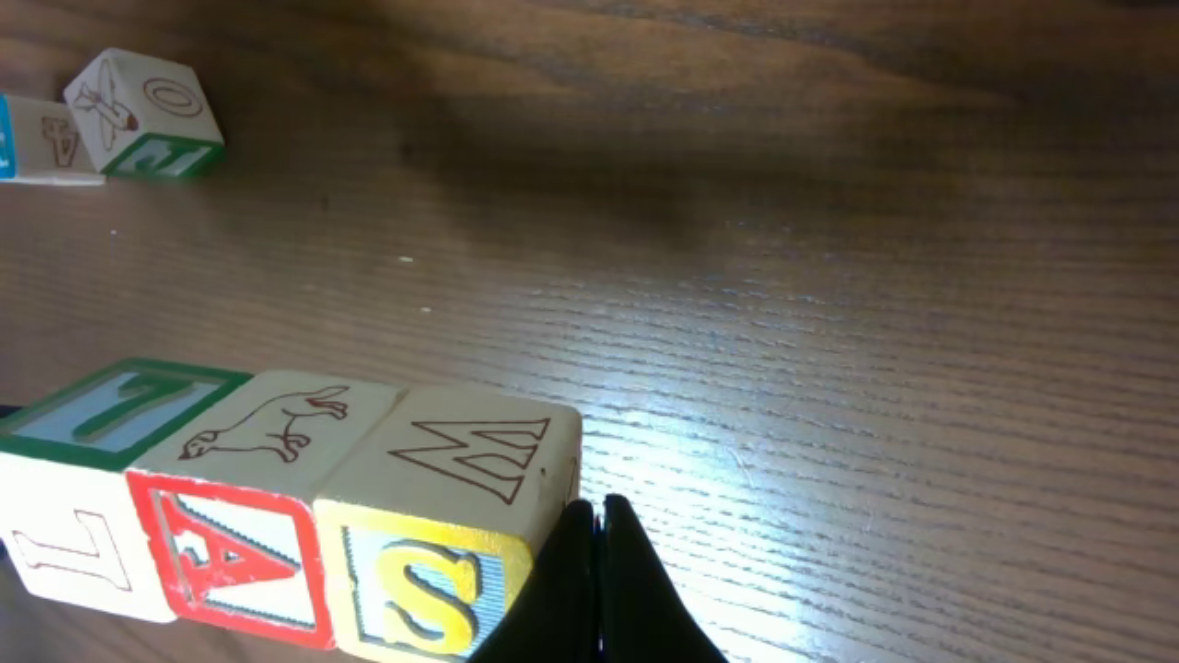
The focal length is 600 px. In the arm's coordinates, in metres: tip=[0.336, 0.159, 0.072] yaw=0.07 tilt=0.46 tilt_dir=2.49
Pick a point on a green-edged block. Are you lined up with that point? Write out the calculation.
Green-edged block: at (107, 417)
Going straight down, the gripper lands at: (684, 416)
Error right in the image ≈ -0.077 m
Error up in the image ≈ 0.018 m
Image right, in the arm's axes = (cos(yaw), sin(yaw)) = (cos(0.07), sin(0.07)) = (0.998, 0.070)
Image up, in the arm's axes = (-sin(yaw), cos(yaw)) = (-0.070, 0.998)
Move = error right × image right + error up × image up = -0.077 × (0.998, 0.070) + 0.018 × (-0.070, 0.998) = (-0.078, 0.013) m
New position = tip + move = (0.336, 0.159) + (-0.078, 0.013) = (0.258, 0.172) m
Length of the move = √((-0.078)² + 0.013²) = 0.079 m
Lined up (within 0.02 m)? 0.079 ≥ 0.02, so no
